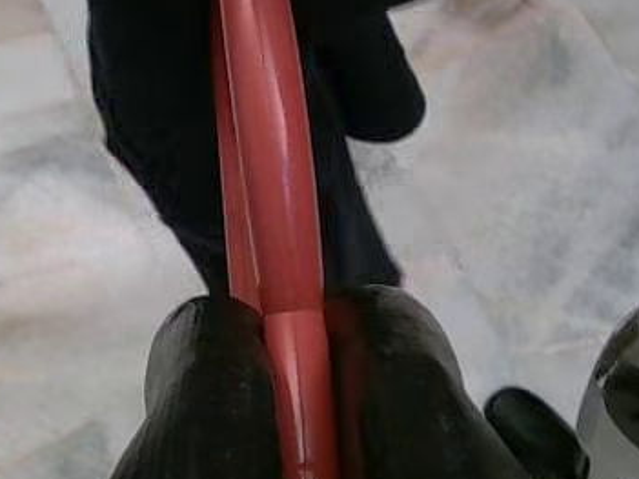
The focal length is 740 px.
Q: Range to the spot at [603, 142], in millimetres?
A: 931 millimetres
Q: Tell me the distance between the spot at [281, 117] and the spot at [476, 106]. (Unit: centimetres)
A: 89.2 centimetres
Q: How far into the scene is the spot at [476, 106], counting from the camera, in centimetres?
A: 95.1 centimetres
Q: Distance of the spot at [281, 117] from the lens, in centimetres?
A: 9.4 centimetres
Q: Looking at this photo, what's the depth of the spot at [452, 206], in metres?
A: 0.901 metres
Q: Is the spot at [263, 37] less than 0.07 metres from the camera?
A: no
